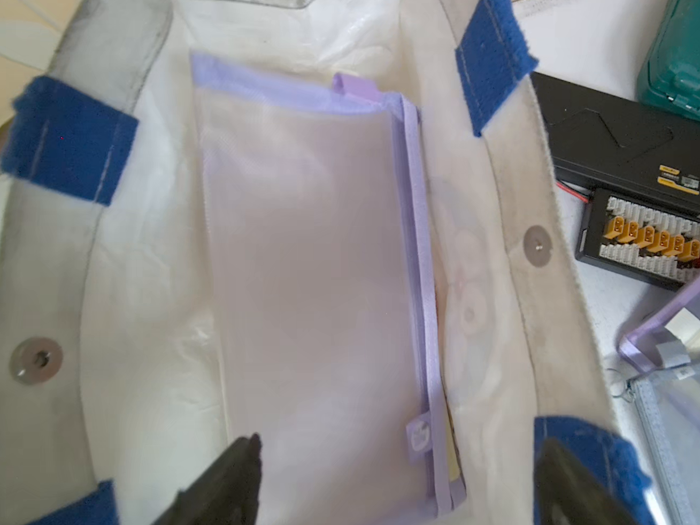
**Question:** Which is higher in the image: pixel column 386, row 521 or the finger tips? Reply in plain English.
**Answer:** In the image, the finger tips appear higher than pixel column 386, row 521.

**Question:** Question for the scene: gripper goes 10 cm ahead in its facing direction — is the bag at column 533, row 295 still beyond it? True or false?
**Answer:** false

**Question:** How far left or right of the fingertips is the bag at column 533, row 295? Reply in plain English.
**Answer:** Measured left/right from the fingertips, the bag at column 533, row 295 sits 4.9 cm to the right.

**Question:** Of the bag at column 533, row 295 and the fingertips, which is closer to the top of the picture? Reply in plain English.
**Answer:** The bag at column 533, row 295 is nearer the top of the picture than the fingertips.

